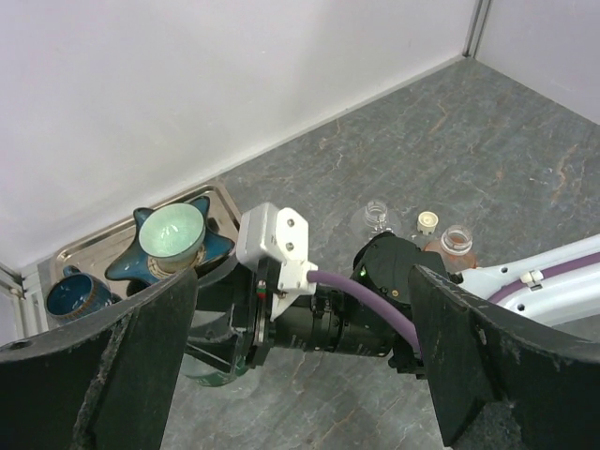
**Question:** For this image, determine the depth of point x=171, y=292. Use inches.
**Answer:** Approximately 4.8 in

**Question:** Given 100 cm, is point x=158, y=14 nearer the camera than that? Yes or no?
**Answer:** Yes

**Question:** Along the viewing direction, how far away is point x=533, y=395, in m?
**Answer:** Approximately 0.068 m

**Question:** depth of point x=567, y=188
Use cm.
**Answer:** Approximately 66.8 cm

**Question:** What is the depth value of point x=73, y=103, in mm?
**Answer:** Approximately 563 mm

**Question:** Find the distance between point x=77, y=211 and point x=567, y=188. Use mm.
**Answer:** Approximately 911 mm

